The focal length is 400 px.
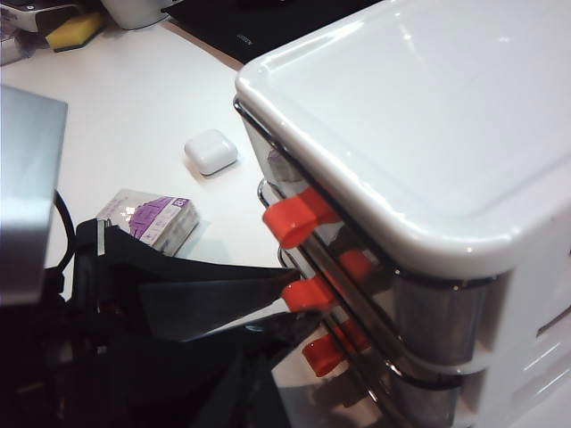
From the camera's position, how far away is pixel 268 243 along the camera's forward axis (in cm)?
31.3

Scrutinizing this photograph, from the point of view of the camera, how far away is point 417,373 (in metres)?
0.12

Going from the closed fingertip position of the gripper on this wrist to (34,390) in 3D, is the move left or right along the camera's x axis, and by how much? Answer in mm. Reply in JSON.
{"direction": "left", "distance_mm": 69}

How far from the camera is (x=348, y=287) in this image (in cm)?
14.3

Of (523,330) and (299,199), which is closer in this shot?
(523,330)

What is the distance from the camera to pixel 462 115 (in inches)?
4.54

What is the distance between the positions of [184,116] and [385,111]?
408mm

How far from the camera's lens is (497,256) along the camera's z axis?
3.30 inches

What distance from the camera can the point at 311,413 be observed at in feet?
0.72

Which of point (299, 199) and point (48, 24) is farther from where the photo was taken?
point (48, 24)

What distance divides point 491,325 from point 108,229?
0.15 meters

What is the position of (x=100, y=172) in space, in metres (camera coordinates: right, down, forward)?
(-0.205, -0.043, 0.439)

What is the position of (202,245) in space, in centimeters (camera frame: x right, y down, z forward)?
(-7.1, 2.7, 32.7)

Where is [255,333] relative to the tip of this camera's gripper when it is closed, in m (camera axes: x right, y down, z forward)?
(-0.004, 0.006, 0.051)

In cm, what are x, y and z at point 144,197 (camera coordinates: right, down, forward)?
(-12.1, -1.3, 33.9)

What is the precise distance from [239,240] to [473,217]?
24.9 centimetres

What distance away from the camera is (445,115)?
0.384ft

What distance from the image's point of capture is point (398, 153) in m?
0.11

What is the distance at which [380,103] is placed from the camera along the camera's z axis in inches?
5.07

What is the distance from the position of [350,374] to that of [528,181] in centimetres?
16.8

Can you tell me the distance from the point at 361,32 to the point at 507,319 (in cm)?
12.4

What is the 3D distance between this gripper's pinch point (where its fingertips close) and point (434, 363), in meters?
0.05

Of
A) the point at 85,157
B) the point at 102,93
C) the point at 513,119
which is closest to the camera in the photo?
the point at 513,119

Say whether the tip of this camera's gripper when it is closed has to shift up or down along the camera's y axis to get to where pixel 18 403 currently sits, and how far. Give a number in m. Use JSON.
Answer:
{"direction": "down", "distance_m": 0.020}

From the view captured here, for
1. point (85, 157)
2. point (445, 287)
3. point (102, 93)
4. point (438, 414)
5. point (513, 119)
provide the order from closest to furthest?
point (445, 287), point (513, 119), point (438, 414), point (85, 157), point (102, 93)
